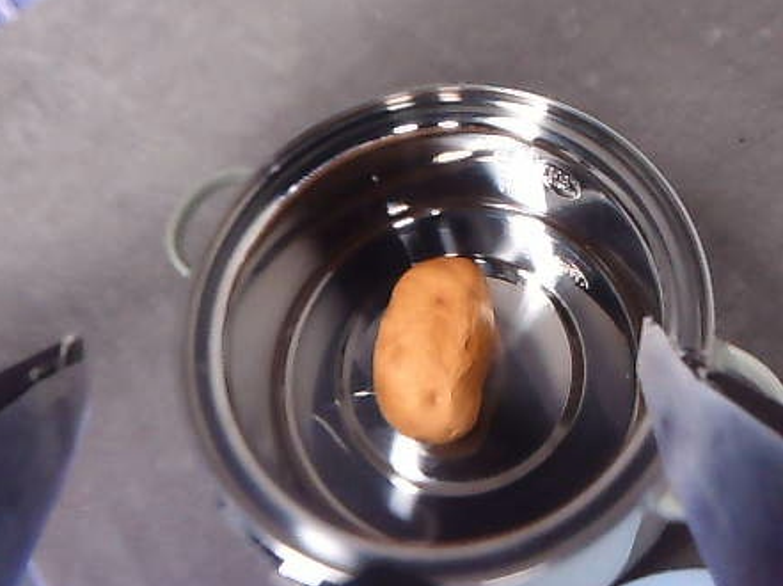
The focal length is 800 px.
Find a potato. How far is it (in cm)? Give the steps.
Position in the image: (435, 341)
Edges: (412, 437), (456, 258)
Span in pixels = √((456 - 412)² + (437 - 258)²) = 184 px
Real span ≈ 8.9 cm
Depth = focal length · real span / span in pixels = 800 · 8.9 / 184 = 38.7 cm
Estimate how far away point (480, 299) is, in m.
0.391
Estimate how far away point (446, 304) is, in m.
0.384
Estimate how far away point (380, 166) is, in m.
0.429
